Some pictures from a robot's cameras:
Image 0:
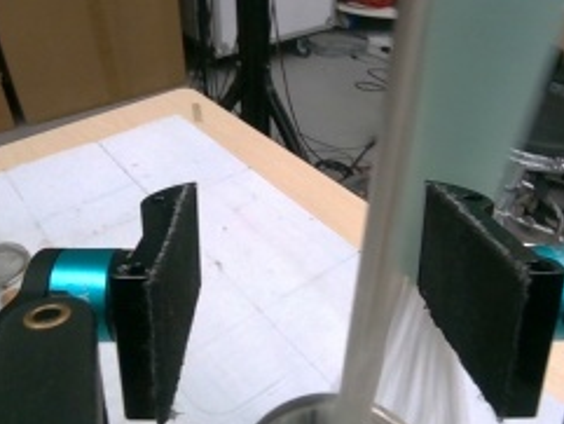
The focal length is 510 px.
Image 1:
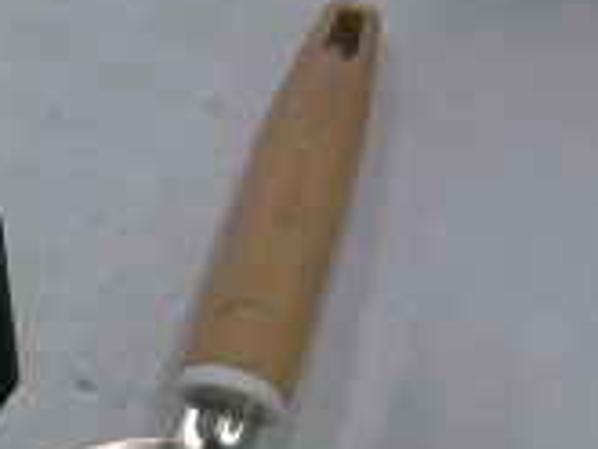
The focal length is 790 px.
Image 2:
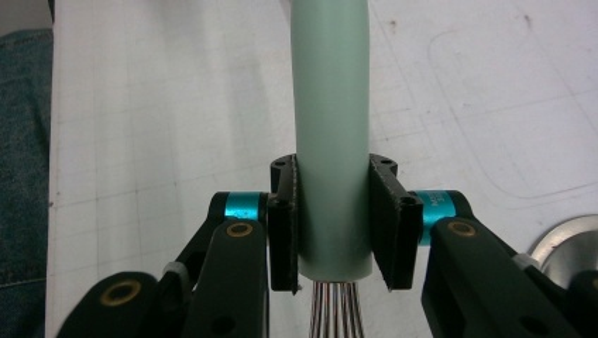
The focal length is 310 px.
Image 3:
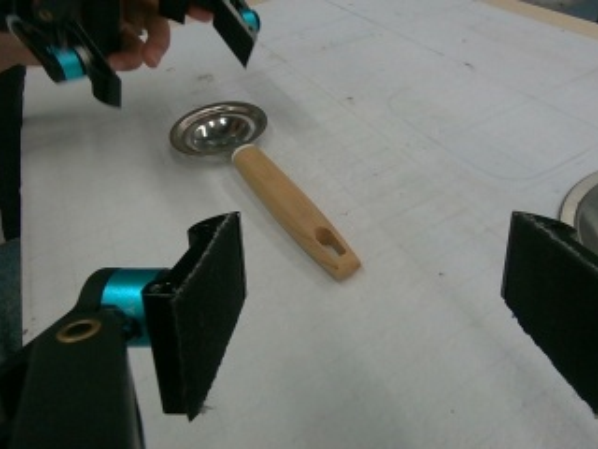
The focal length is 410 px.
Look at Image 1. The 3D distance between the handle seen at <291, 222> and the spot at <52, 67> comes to 83 mm.
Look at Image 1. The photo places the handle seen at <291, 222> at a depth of 167 mm.
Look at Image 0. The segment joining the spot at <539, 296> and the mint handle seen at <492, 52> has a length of 103 mm.
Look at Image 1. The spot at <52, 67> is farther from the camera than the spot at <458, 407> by 36 mm.
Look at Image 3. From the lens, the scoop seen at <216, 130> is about 329 mm away.
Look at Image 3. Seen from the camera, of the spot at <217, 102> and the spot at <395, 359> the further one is the spot at <217, 102>.
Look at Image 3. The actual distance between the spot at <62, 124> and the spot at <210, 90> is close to 134 mm.
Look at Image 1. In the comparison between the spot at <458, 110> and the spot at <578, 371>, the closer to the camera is the spot at <578, 371>.
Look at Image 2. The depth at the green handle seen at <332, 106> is 86 mm.
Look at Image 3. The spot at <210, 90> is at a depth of 391 mm.
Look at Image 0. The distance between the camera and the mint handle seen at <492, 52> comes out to 152 mm.
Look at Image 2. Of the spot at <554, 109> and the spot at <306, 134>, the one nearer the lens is the spot at <306, 134>.
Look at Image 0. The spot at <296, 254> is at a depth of 536 mm.
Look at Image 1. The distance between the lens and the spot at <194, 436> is 150 mm.
